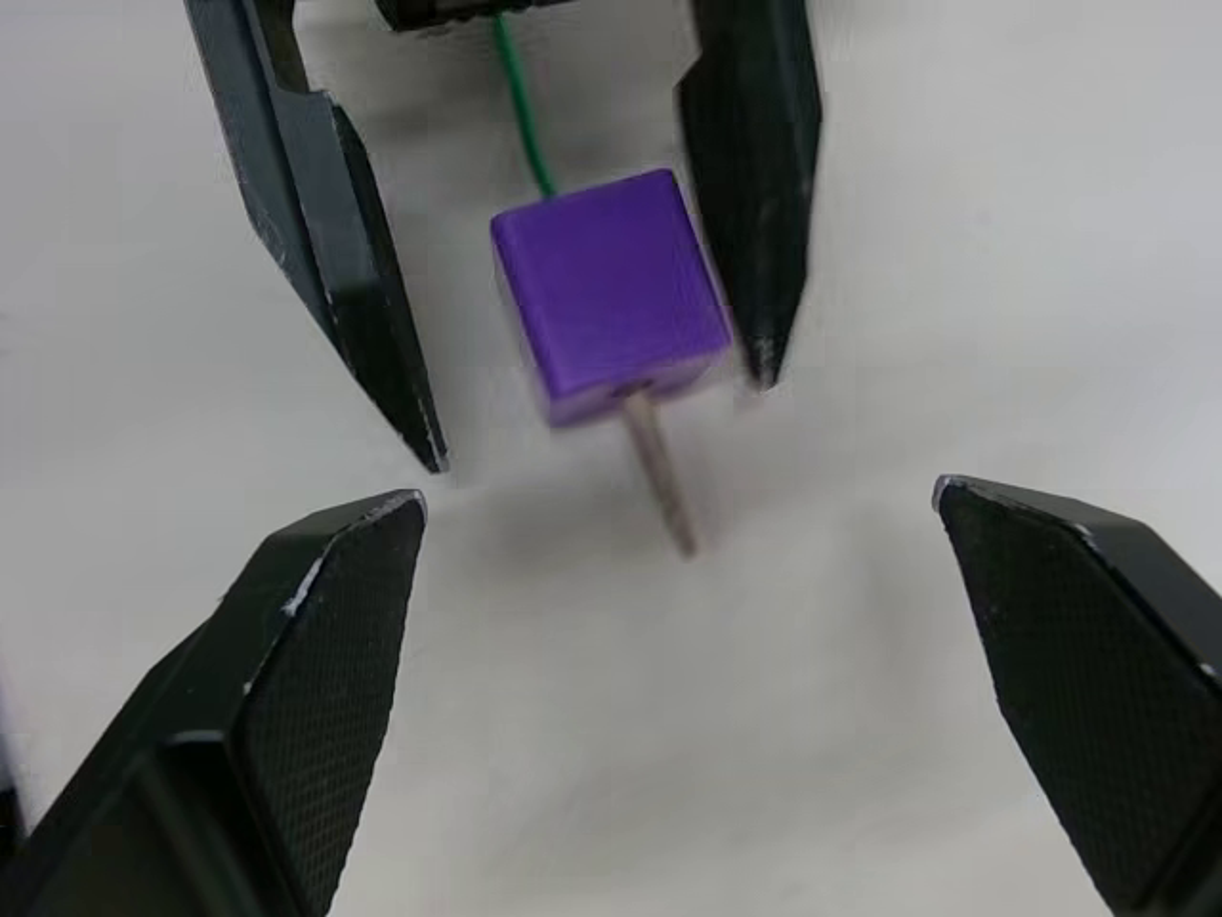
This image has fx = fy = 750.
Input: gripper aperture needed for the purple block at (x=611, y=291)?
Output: 2.9 cm
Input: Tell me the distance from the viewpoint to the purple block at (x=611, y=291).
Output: 11.3 cm
